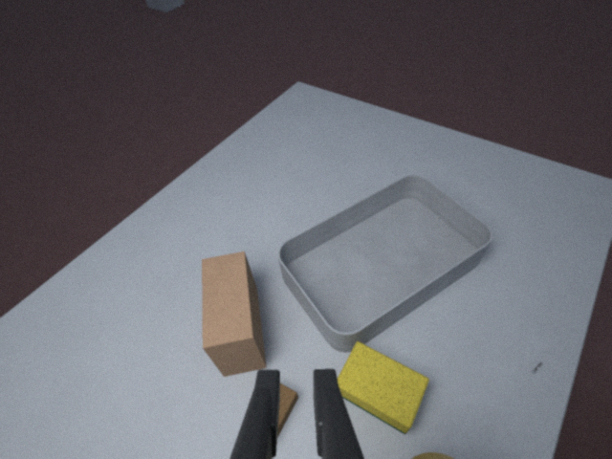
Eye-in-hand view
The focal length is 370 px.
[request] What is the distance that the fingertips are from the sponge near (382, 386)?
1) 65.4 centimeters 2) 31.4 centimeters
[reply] 2) 31.4 centimeters
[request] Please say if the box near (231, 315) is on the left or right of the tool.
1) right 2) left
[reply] 2) left
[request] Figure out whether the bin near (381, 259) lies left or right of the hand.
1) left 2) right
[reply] 2) right
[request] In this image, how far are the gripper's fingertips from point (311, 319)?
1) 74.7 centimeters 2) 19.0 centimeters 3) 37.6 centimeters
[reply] 3) 37.6 centimeters
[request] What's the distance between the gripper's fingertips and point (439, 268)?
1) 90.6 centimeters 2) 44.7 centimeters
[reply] 2) 44.7 centimeters
